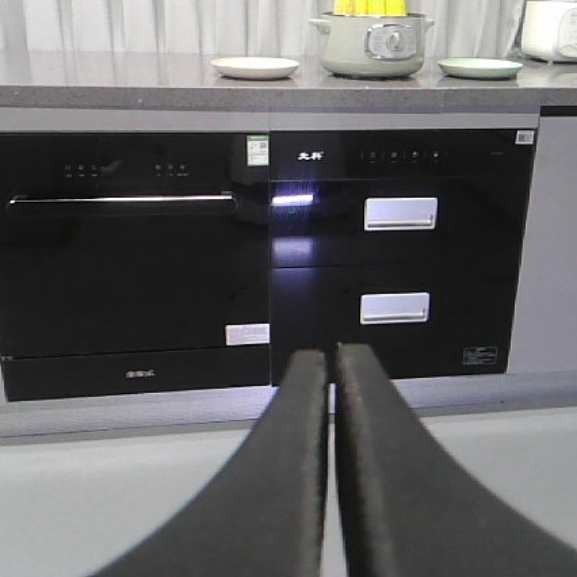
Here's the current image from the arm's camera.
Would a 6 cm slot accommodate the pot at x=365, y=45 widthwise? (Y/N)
N

